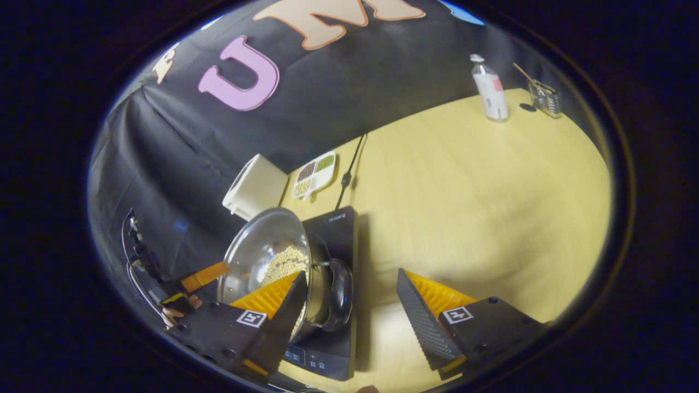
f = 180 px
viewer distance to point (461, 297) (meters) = 0.083
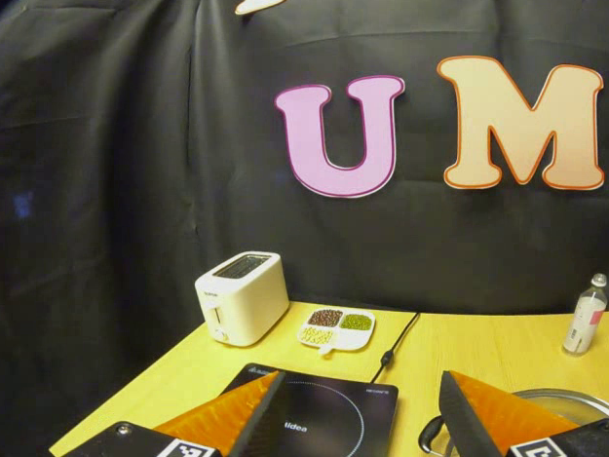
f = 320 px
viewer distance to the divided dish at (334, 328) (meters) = 0.616
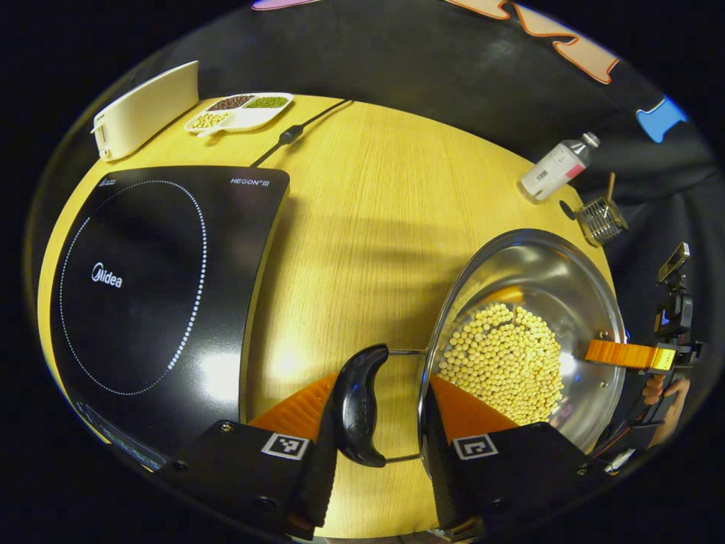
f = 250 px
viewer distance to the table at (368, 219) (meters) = 0.236
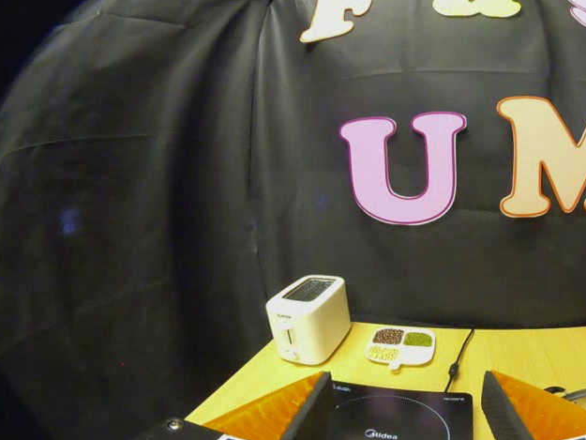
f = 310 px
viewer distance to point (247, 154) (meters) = 0.847
